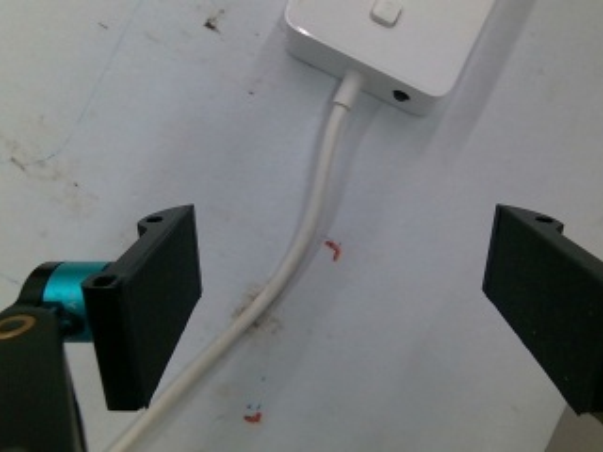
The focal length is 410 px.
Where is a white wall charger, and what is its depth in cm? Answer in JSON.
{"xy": [400, 40], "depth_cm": 18.9}
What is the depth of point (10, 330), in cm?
6.5
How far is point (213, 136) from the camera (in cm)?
21.6
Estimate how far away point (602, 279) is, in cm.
7.0
